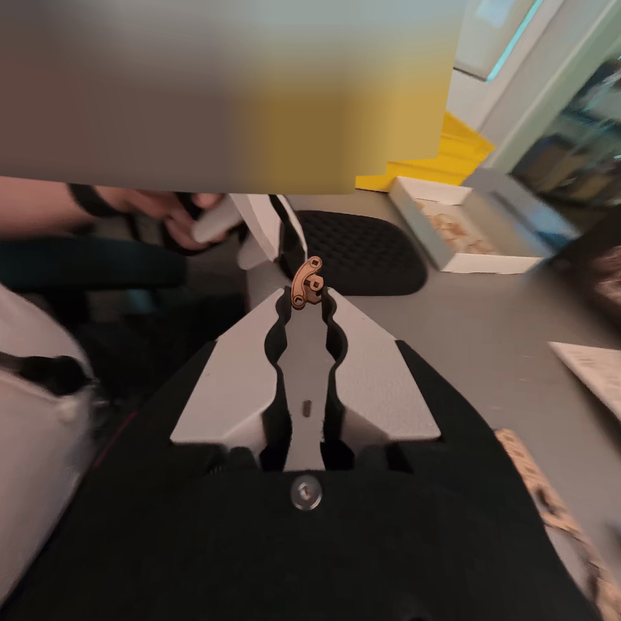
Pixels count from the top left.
How far from the camera would you say the spot at pixel <186, 249> is?
Answer: Roughly 22.9 cm.
How far is the spot at pixel <401, 349> to the spot at pixel <175, 378>?
Answer: Roughly 7.4 cm.
Need depth of the spot at pixel <299, 459> from the camera.
Answer: Roughly 17.4 cm.
Give me the difference in range between the spot at pixel <492, 421> and the spot at pixel <401, 349>, the first being farther.
Answer: Roughly 14.3 cm.
Depth estimate for the spot at pixel <175, 378>, please.
Answer: Roughly 7.9 cm.
